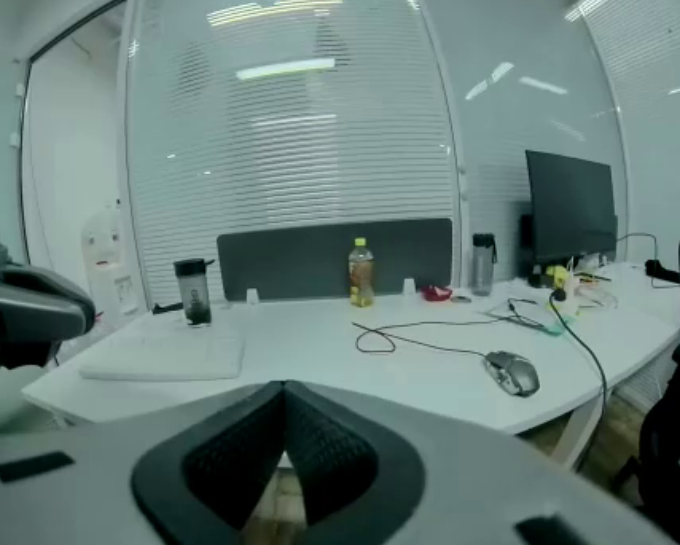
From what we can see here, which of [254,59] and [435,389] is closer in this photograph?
[435,389]

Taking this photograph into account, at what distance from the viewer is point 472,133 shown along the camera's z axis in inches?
31.24

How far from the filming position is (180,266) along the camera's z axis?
57.0 cm

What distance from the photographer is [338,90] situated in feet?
2.355

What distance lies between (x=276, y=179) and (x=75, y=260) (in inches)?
76.17

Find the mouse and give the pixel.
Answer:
(513, 375)

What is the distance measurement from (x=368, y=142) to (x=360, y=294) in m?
0.505

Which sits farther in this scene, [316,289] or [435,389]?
[316,289]

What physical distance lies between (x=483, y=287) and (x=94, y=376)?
3.600 ft

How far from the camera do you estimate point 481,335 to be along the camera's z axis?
53.7 cm

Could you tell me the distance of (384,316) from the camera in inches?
26.69

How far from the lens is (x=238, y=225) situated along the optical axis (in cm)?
76.9

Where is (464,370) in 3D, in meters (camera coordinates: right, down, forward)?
(0.231, 0.175, 0.417)

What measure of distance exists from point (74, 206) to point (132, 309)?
1.041 metres

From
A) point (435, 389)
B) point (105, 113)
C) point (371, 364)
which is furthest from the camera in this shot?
point (105, 113)

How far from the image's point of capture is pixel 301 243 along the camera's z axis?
30.39 inches

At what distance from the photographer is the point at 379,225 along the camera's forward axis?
0.789 metres

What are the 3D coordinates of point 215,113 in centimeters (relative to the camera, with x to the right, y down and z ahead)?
(-42.1, -57.9, 68.0)
